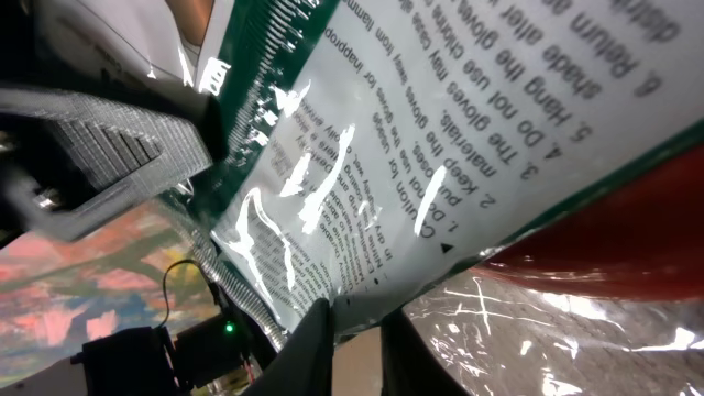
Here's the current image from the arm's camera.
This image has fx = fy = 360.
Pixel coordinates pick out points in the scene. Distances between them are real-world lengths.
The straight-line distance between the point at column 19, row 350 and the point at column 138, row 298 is 0.313 m.
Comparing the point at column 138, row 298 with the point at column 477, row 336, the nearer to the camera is the point at column 477, row 336.
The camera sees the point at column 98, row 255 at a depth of 0.961 m.
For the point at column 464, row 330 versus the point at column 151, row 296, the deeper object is the point at column 151, row 296.
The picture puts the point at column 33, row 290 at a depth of 0.913 m.
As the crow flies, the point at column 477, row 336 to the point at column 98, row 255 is 1.115 m.
